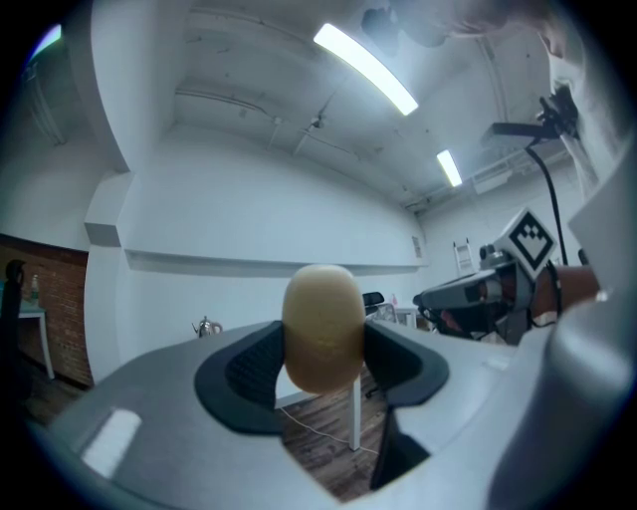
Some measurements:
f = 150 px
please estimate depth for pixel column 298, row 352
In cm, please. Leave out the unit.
8.1
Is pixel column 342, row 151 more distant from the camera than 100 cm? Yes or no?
Yes.
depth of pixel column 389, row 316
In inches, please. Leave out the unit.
62.0
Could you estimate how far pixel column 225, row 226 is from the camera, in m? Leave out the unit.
1.184
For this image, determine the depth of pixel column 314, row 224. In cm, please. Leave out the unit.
173.0
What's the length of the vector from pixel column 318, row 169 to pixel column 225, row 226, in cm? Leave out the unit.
151.8
